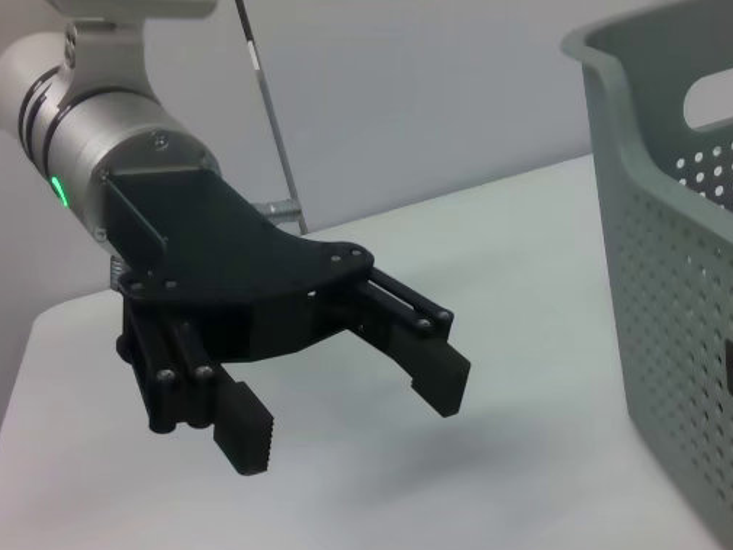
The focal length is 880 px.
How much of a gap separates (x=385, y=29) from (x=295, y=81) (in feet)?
0.275

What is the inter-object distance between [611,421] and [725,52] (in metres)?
0.186

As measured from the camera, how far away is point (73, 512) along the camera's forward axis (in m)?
0.484

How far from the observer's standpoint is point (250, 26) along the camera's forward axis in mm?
696

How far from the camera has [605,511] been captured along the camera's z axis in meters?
0.389

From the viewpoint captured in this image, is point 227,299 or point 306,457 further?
point 306,457

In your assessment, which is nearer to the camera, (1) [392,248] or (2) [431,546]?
(2) [431,546]

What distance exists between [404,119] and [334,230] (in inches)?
4.47

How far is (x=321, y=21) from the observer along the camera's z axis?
2.319 feet

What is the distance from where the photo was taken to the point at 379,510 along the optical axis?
1.395 feet

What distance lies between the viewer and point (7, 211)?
2.380ft

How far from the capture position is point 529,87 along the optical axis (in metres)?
0.767

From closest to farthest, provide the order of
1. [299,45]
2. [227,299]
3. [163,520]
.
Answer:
[227,299]
[163,520]
[299,45]

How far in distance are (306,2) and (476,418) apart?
38.1 cm

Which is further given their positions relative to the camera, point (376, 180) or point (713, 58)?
point (376, 180)

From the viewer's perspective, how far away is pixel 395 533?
0.407 metres

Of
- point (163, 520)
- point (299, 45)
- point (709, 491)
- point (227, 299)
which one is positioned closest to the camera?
point (227, 299)

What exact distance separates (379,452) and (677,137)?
22.0 cm

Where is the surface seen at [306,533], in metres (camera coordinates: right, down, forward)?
(-0.029, 0.125, 0.423)

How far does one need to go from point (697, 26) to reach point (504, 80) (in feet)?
1.195

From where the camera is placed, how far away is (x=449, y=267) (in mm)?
661

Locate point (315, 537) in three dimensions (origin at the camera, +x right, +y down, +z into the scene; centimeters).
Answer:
(-2.4, 12.6, 41.8)

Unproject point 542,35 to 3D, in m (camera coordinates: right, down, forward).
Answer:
(0.149, -0.202, 0.750)
